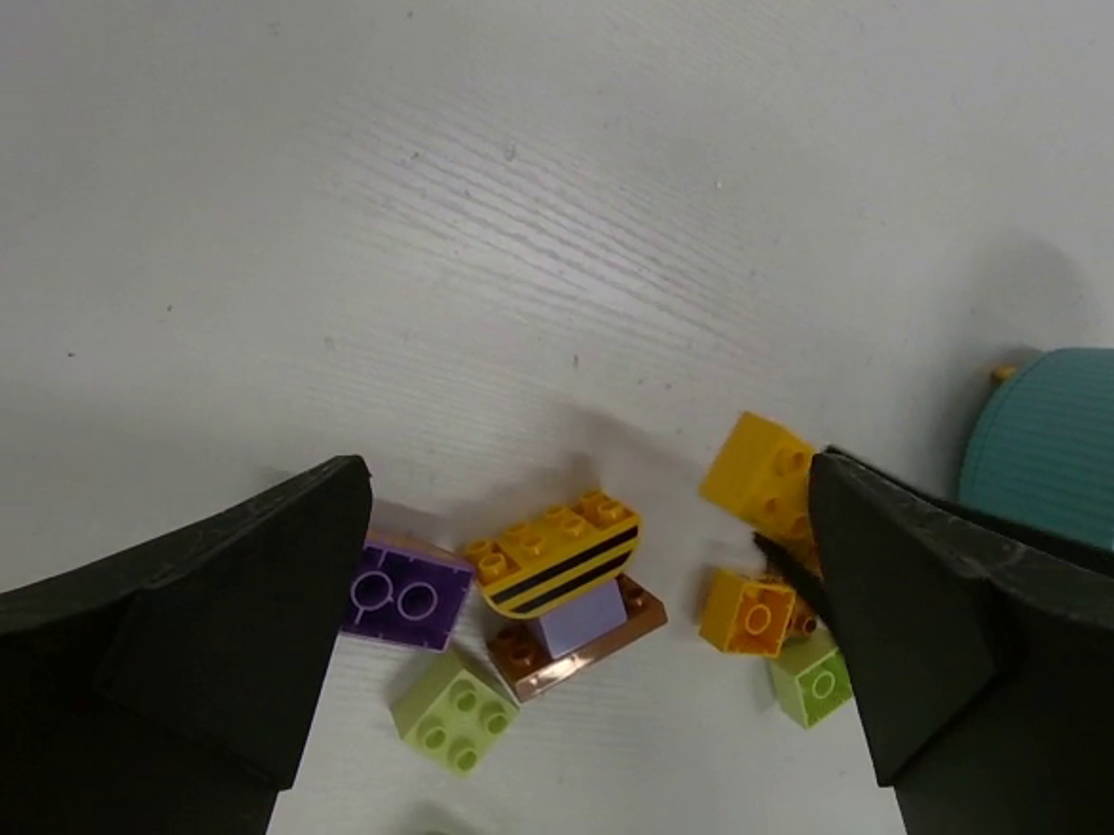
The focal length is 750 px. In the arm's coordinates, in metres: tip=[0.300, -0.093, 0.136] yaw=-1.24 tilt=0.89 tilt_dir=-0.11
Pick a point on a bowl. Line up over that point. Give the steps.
Bowl: pixel (1101, 446)
Where the gripper would land: (429, 401)
Offset right in the image ≈ 0.273 m
Offset up in the image ≈ -0.029 m
Image right, in the arm's axes = (cos(yaw), sin(yaw)) = (cos(-1.24), sin(-1.24)) = (0.325, -0.946)
Image up, in the arm's axes = (-sin(yaw), cos(yaw)) = (0.946, 0.325)
Move = offset right × image right + offset up × image up = 0.273 × (0.325, -0.946) + (-0.029) × (0.946, 0.325) = (0.061, -0.268) m
Target = tip + move = (0.300, -0.093) + (0.061, -0.268) = (0.361, -0.361) m
Distance to move = √(0.061² + (-0.268)²) = 0.275 m
Lined up before the move (within 0.02 m)? 0.275 ≥ 0.02, so no
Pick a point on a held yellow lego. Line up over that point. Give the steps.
Held yellow lego: pixel (760, 471)
Where the gripper would land: (429, 401)
Offset right in the image ≈ 0.078 m
Offset up in the image ≈ -0.017 m
Image right, in the arm's axes = (cos(yaw), sin(yaw)) = (cos(-1.24), sin(-1.24)) = (0.325, -0.946)
Image up, in the arm's axes = (-sin(yaw), cos(yaw)) = (0.946, 0.325)
Move = offset right × image right + offset up × image up = 0.078 × (0.325, -0.946) + (-0.017) × (0.946, 0.325) = (0.009, -0.079) m
Target = tip + move = (0.300, -0.093) + (0.009, -0.079) = (0.309, -0.172) m
Distance to move = √(0.009² + (-0.079)²) = 0.080 m
Lined up before the move (within 0.02 m)? 0.080 ≥ 0.02, so no
